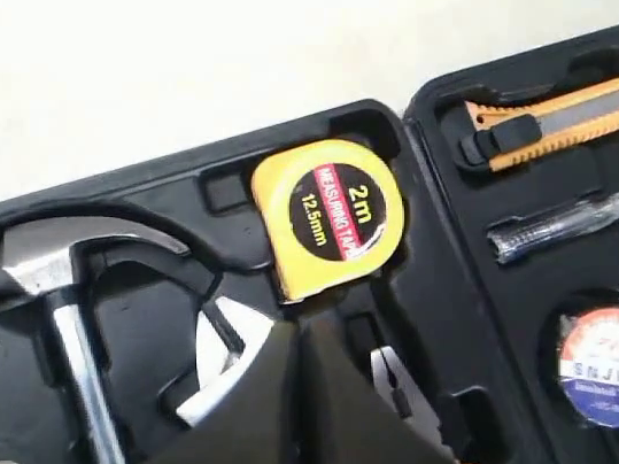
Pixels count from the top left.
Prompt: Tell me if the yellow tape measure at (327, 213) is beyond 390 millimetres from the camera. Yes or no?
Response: No

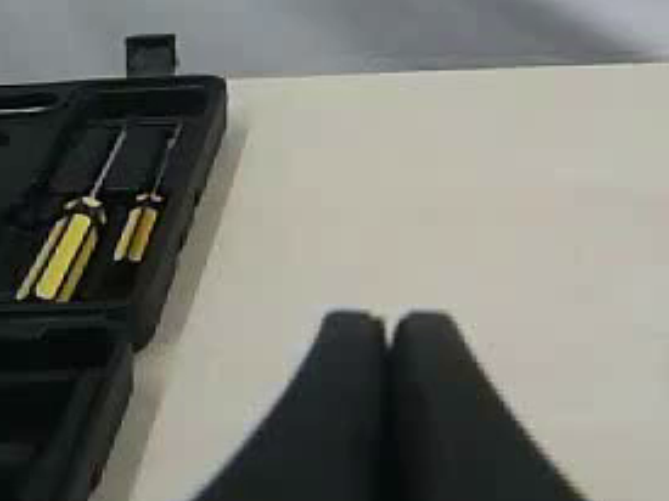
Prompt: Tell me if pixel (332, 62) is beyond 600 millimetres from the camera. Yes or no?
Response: Yes

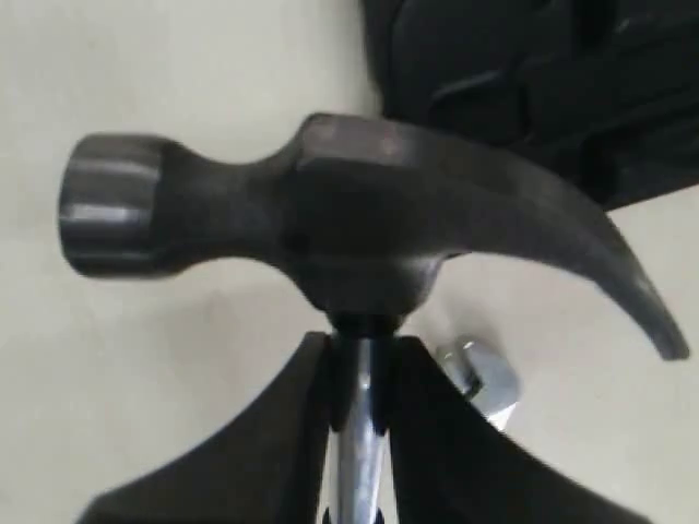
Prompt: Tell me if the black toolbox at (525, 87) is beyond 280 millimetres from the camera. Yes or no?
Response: No

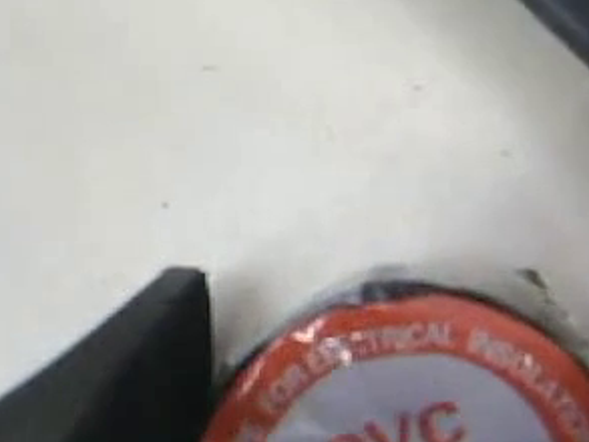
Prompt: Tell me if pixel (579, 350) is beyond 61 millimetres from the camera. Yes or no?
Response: Yes

